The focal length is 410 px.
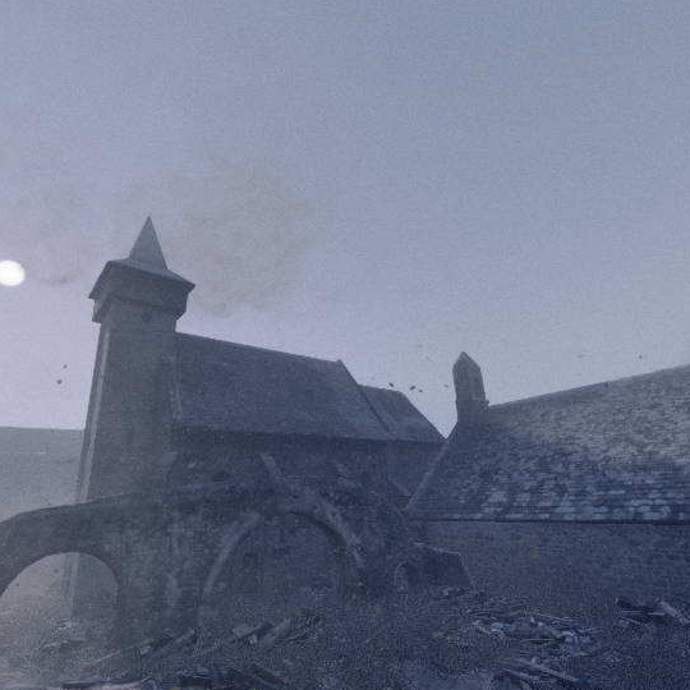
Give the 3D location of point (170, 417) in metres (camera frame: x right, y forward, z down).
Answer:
(-7.58, 17.26, 3.18)

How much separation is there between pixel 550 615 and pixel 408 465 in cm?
1313

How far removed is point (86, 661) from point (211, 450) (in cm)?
847

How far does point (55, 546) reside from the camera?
34.4 ft

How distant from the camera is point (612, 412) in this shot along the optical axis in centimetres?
2002

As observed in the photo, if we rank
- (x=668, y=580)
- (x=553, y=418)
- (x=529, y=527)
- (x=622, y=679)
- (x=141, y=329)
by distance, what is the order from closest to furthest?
(x=622, y=679) → (x=668, y=580) → (x=529, y=527) → (x=141, y=329) → (x=553, y=418)

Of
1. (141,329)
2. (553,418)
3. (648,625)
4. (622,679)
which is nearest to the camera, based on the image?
(622,679)

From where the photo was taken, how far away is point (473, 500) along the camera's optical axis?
20.2m

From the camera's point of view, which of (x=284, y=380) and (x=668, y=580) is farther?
(x=284, y=380)

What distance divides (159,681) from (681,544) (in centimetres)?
1605

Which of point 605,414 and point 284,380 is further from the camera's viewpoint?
point 284,380

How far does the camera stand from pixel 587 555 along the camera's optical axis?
51.5 ft

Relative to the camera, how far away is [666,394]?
753 inches

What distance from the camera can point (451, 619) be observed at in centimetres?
1308

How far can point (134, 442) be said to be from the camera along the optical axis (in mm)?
18056

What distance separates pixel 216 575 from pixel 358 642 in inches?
188

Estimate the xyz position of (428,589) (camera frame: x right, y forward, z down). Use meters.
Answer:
(3.37, 16.72, 10.06)

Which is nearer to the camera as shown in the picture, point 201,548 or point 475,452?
point 201,548

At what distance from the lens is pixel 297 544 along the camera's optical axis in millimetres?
19058

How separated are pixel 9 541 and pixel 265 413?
464 inches

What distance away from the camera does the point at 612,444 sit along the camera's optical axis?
18.2m

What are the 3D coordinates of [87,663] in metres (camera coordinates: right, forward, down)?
(-6.69, 10.12, 8.30)

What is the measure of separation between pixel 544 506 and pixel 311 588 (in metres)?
10.9
